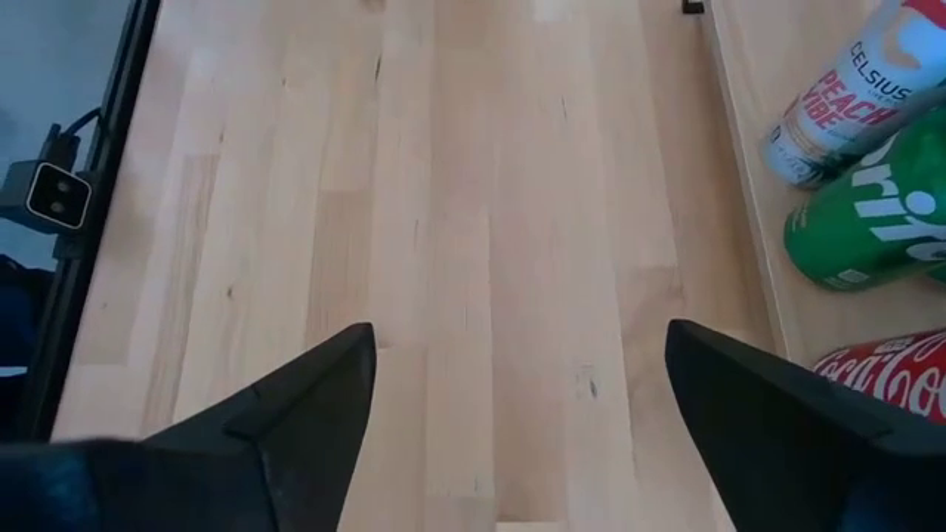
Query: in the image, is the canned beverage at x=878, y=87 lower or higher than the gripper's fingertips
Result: higher
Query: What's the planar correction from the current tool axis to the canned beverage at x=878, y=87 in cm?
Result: right by 18.9 / up by 5.5
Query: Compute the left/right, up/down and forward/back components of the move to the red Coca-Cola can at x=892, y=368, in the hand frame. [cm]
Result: right by 18.0 / down by 6.4 / forward by 9.0
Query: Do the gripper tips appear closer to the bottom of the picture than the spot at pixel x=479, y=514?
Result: no
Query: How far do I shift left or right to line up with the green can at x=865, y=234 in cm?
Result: right by 18.9
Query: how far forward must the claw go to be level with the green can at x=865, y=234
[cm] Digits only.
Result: 13.5
